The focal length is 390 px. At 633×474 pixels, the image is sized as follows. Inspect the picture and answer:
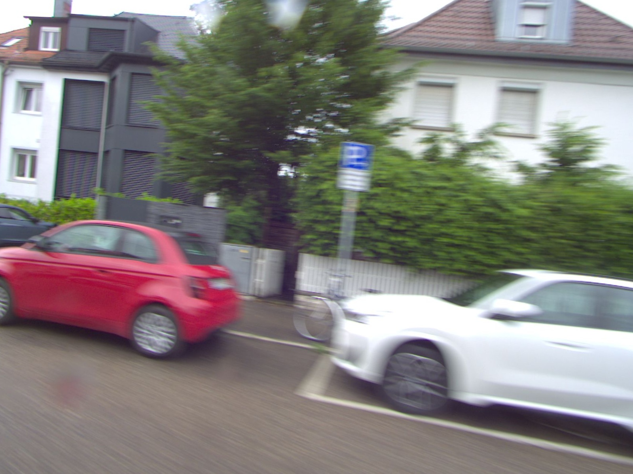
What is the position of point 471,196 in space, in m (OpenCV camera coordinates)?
(2.99, -0.75, 7.70)

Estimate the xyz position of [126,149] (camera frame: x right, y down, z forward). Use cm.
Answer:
(-785, -351, 1598)

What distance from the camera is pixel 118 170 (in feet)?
52.7

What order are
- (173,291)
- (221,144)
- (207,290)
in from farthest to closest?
(221,144) > (207,290) > (173,291)

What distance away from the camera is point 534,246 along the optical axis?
767cm

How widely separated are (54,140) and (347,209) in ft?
54.2

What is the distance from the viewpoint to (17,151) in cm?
1836

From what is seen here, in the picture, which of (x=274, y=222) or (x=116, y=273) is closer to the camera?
(x=116, y=273)

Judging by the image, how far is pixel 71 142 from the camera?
1775 cm

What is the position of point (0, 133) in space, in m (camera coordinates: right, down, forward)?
(-14.67, -4.62, 17.74)

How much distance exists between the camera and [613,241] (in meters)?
7.59

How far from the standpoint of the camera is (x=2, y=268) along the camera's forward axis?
482 cm

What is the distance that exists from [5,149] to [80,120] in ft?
13.4

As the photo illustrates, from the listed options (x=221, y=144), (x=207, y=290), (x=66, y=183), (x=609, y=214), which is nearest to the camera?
(x=207, y=290)

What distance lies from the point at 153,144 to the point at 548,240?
14366 millimetres

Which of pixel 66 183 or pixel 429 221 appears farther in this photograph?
pixel 66 183

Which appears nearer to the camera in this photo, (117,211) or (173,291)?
(173,291)

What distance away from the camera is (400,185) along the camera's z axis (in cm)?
790

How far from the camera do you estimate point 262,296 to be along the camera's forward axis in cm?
893

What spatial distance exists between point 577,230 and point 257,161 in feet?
26.8

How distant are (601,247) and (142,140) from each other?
15.6 metres

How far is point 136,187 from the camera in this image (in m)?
16.1

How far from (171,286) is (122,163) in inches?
536
